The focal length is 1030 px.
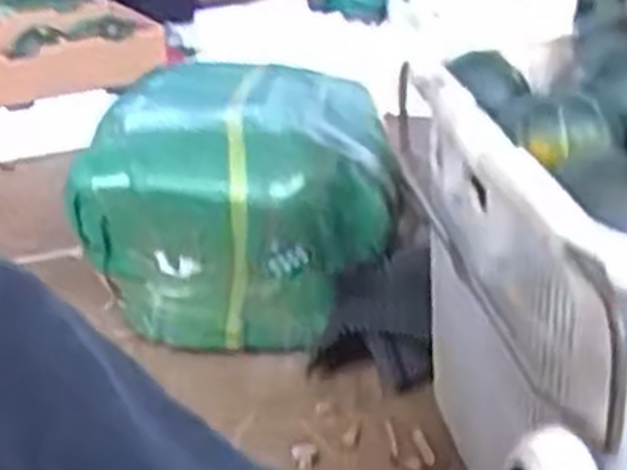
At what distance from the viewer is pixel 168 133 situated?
3.425ft

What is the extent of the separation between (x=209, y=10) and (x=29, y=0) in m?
0.53

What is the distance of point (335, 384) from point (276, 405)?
2.61 inches

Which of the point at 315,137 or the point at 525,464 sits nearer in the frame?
the point at 525,464

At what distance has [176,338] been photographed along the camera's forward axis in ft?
3.61

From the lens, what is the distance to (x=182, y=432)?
0.54 metres

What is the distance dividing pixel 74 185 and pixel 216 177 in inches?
5.83

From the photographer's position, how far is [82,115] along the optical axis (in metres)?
1.68

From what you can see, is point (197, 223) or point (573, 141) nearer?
point (573, 141)

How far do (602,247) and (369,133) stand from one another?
61.5cm

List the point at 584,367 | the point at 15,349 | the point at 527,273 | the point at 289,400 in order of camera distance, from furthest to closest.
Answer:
1. the point at 289,400
2. the point at 527,273
3. the point at 584,367
4. the point at 15,349

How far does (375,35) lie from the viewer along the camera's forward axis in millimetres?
2173

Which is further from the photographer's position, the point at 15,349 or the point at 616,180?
the point at 616,180

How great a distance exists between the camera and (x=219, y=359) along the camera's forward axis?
1.09m

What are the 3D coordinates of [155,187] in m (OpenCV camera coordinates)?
(-0.156, -0.046, 1.014)

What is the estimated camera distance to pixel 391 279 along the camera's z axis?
1099 millimetres

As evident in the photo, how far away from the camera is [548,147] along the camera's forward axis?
0.69 m

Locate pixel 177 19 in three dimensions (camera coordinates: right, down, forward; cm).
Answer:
(-27.0, -42.3, 206.8)

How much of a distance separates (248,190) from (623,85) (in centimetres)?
36.5

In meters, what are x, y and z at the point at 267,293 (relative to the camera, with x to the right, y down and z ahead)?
(-0.049, 0.062, 1.069)

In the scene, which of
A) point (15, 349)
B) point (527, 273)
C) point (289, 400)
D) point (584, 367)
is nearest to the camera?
point (15, 349)

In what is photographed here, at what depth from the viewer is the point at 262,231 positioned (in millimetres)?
1034

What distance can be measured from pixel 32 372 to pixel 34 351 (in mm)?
12
